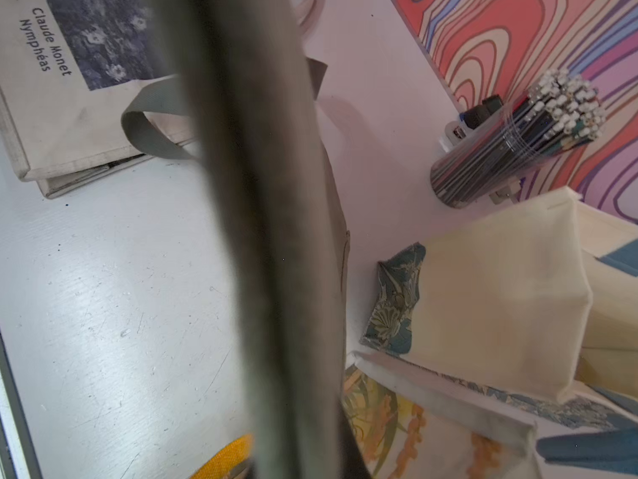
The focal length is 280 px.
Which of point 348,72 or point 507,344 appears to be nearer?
point 507,344

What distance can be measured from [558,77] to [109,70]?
21.27 inches

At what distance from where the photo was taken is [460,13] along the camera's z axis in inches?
19.26

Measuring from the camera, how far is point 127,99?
36.1cm

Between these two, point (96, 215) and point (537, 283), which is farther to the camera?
point (96, 215)

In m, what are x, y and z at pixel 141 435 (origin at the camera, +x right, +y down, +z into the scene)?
(-0.185, 0.190, 0.293)

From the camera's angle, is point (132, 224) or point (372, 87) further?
point (372, 87)

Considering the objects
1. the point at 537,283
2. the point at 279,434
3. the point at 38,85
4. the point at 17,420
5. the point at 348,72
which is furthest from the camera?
the point at 348,72

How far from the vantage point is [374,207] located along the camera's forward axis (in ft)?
1.402

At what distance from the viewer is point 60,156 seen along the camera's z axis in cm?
31.2

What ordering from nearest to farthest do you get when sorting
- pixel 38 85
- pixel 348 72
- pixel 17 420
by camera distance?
pixel 17 420 → pixel 38 85 → pixel 348 72

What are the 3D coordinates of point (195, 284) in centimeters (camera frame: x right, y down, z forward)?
(-15.0, 5.1, 33.9)

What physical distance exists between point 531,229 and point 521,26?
40.2 cm

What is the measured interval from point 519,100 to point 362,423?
0.357 m

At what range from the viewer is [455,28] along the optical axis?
0.506 meters

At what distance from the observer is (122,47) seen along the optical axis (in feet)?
1.243

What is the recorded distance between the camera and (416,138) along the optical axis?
18.91 inches

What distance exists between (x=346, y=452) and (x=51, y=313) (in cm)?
37.3

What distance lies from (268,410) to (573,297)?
0.597 feet

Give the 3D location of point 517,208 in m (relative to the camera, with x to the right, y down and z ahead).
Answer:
(0.143, -0.021, 0.211)

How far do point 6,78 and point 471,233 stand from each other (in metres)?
0.539

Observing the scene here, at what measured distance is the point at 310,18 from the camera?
0.481m

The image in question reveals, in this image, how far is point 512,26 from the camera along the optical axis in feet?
1.441
